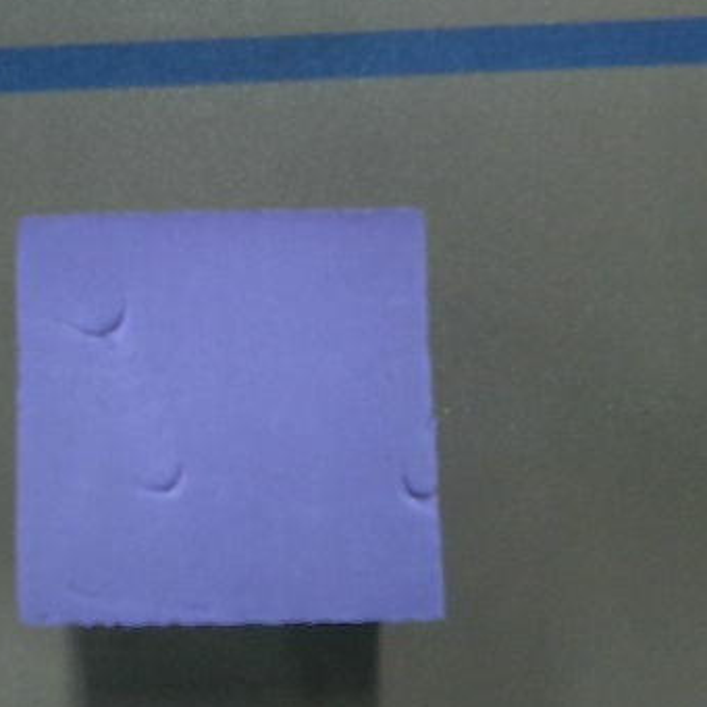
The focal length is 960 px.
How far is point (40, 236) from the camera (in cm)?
14.4
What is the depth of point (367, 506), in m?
0.139
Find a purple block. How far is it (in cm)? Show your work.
Pixel: (227, 414)
Opposite edges: (17, 421), (433, 414)
Apparent size = √((433 − 17)² + (421 − 414)²) = 416 px
Actual size ≈ 6.1 cm
Depth = focal length × actual size ÷ apparent size = 960 × 6.1 ÷ 416 = 14.1 cm
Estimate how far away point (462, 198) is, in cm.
20.3
